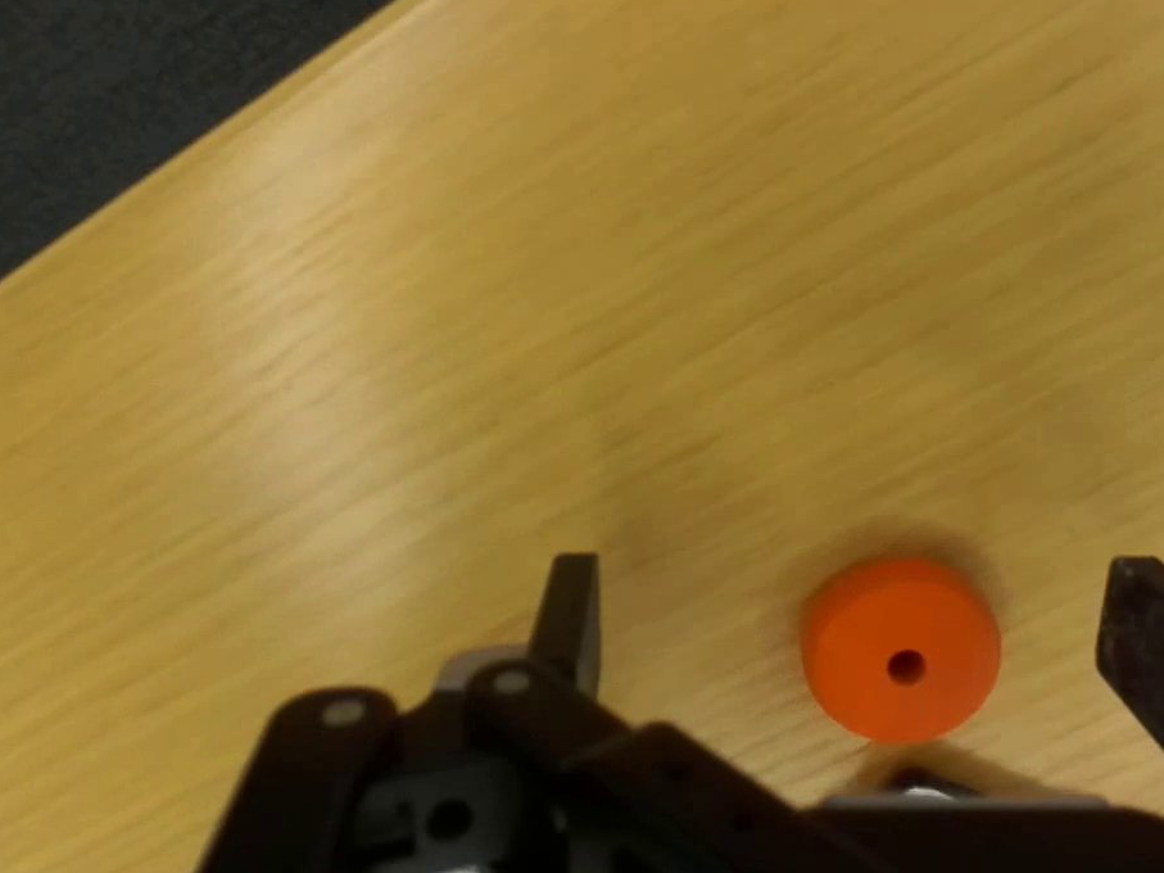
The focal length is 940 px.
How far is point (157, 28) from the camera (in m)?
1.097
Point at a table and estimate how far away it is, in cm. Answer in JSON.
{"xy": [623, 313], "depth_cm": 16.5}
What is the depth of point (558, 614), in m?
0.133
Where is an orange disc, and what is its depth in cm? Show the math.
Location: (897, 628)
Edges: (801, 655), (1001, 643)
Size in pixels = √((1001 − 801)² + (655 − 643)²) = 200 px
Actual size ≈ 3.7 cm
Depth = focal length × actual size ÷ size in pixels = 940 × 3.7 ÷ 200 = 17.4 cm
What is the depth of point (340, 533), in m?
0.179
